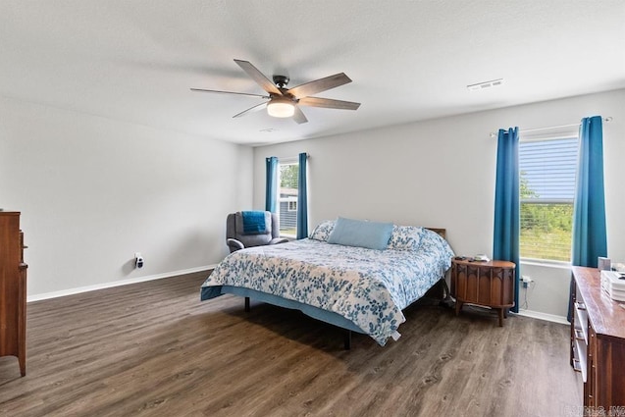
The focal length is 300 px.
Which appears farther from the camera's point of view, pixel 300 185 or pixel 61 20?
pixel 300 185

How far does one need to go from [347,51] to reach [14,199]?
4.31 m

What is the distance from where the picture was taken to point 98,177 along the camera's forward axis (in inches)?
171

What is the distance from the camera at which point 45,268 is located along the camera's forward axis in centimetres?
389

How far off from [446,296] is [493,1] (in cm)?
331

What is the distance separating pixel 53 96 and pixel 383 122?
4199 mm

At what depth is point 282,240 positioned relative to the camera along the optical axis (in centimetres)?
521

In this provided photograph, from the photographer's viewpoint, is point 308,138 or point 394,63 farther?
point 308,138

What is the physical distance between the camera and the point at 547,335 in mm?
2968

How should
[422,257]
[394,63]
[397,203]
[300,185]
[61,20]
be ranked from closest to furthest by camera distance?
[61,20], [394,63], [422,257], [397,203], [300,185]

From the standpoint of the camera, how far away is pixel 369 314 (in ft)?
7.88

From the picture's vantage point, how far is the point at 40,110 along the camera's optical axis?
382 centimetres

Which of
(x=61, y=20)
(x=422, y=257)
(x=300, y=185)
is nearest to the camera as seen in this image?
(x=61, y=20)

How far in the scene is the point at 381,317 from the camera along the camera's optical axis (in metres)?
2.39

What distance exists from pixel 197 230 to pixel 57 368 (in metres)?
3.46

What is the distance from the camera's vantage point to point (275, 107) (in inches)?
112

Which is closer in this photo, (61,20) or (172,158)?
(61,20)

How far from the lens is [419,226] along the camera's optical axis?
4.33m

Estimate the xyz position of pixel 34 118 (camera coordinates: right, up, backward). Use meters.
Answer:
(-3.53, 1.15, -3.78)

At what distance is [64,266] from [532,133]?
621 centimetres

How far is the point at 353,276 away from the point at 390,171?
2.49 metres

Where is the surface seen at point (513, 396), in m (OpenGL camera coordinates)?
(1.35, -1.27, -2.01)

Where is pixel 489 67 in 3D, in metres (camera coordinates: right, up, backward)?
(1.56, 1.25, -2.64)
